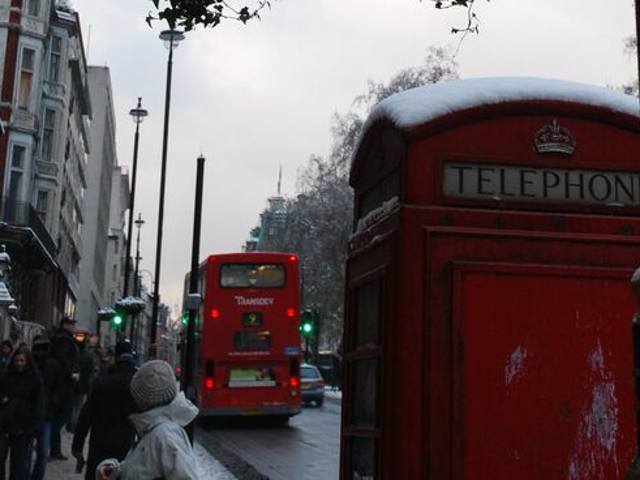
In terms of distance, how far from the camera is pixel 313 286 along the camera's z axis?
56.4 metres

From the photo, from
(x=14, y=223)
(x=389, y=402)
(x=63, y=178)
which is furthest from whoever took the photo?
(x=63, y=178)

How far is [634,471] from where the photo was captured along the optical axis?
207 centimetres

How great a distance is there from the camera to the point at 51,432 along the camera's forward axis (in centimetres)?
1339

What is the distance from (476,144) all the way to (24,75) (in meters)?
38.5

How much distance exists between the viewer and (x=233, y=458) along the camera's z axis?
49.0ft

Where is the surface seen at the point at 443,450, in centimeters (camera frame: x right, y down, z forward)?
(61, 103, 423)

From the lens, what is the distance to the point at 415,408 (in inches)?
168

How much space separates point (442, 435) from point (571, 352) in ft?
2.58

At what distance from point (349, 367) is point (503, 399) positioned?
1261mm

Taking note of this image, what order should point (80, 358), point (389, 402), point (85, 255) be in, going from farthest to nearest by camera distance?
point (85, 255), point (80, 358), point (389, 402)

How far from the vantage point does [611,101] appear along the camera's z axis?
479cm

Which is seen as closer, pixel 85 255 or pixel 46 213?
pixel 46 213

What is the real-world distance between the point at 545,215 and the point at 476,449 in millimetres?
1265

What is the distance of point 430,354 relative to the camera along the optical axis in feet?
14.1

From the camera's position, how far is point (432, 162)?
4565 mm

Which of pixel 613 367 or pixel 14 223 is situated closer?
pixel 613 367

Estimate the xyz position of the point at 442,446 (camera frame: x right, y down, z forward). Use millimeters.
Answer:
(602, 1015, 4228)

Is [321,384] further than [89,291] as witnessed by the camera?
No

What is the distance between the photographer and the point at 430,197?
4510mm

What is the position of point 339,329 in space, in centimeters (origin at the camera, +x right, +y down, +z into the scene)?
(154, 698, 6756)

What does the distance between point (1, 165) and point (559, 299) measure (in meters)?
37.4

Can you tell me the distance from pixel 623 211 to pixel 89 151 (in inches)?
2796
